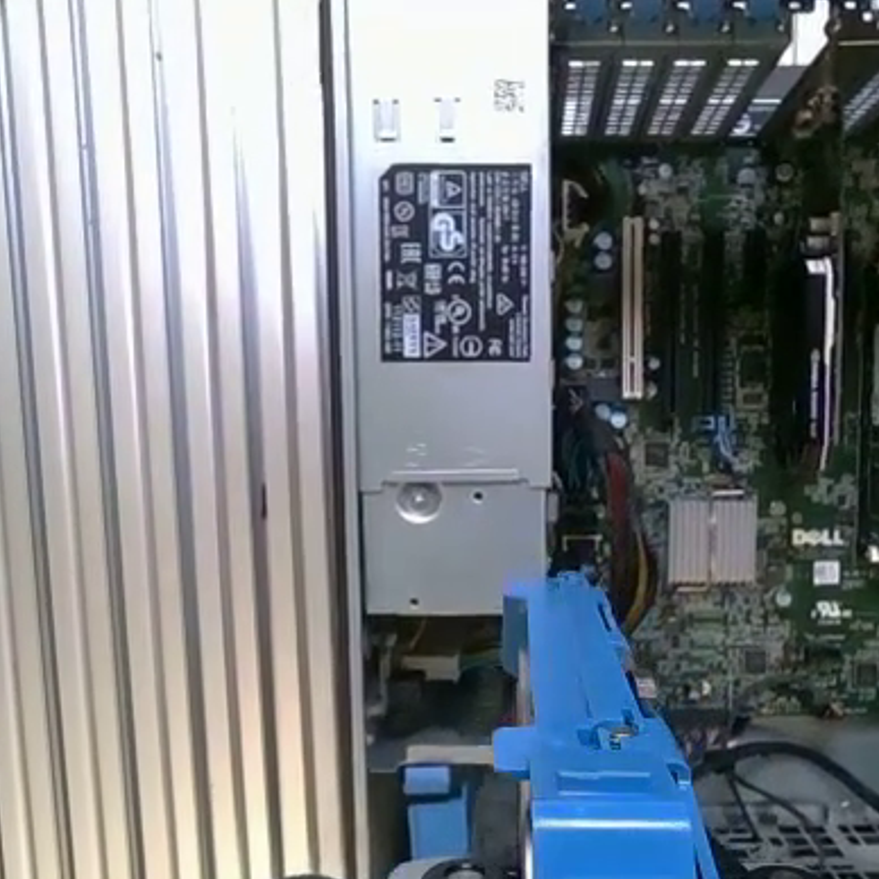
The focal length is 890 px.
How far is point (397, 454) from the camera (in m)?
0.300
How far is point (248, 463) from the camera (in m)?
0.470
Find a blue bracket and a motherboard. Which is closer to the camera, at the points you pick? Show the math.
Blue bracket: at (626, 871), depth ≈ 9.6 cm
Motherboard: at (877, 372), depth ≈ 42.4 cm
Compare the depths: 9.6 < 42.4
Closer to the camera: blue bracket
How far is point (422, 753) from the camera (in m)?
0.322
